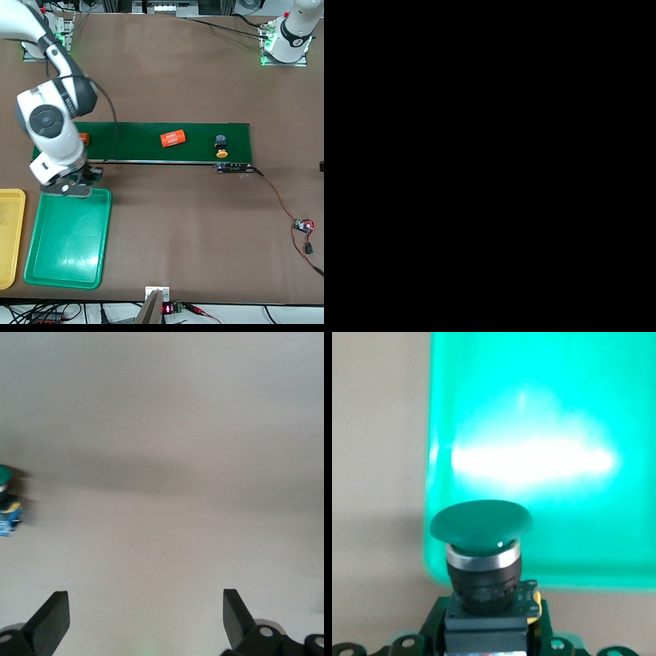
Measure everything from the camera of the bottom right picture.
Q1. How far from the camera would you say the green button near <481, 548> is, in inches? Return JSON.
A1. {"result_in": 4.8}

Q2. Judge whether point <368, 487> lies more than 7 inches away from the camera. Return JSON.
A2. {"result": true}

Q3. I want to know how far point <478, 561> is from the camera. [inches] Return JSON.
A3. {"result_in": 4.8}

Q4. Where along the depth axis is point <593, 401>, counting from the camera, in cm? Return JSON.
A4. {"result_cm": 31.7}

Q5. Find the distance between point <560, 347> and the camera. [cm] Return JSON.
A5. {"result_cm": 31.7}

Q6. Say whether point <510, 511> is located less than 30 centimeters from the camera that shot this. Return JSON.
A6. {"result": true}

